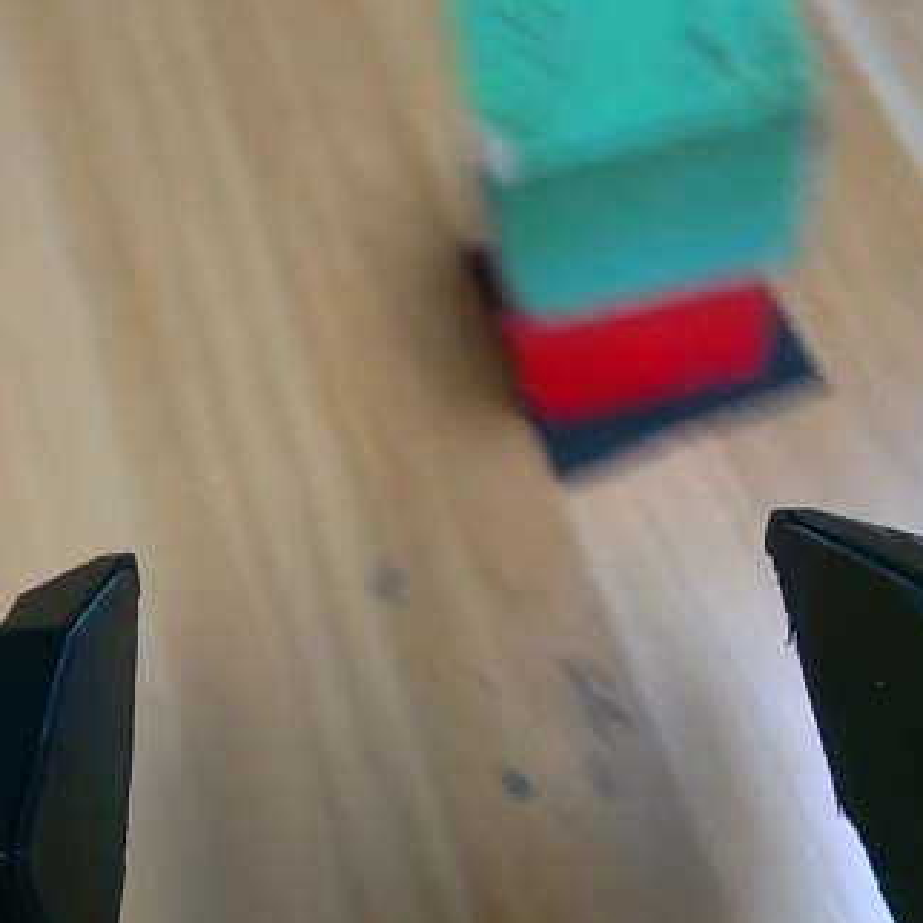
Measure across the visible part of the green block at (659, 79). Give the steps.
Actual size ≈ 3.9 cm
Edge pixels: (477, 122), (806, 45)
Size in the image = √((806 − 477)² + (122 − 45)²) = 338 px
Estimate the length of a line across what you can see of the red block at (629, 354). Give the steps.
Actual size ≈ 4.4 cm
Edge pixels: (515, 364), (775, 342)
Size in the image = √((775 − 515)² + (364 − 342)²) = 261 px
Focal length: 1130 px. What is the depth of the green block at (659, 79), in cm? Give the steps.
Distance from the camera = focal length × actual size / size in the image = 1130 × 3.9 / 338 = 13.0 cm
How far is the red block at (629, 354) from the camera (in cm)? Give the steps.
Distance from the camera = focal length × actual size / size in the image = 1130 × 4.4 / 261 = 19.0 cm
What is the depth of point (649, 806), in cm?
18.3
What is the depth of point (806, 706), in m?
0.181
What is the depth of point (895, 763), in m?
0.098
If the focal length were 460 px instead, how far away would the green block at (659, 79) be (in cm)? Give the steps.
Distance from the camera = focal length × actual size / size in the image = 460 × 3.9 / 338 = 5.3 cm
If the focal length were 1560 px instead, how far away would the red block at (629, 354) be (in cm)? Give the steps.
Distance from the camera = focal length × actual size / size in the image = 1560 × 4.4 / 261 = 26.3 cm
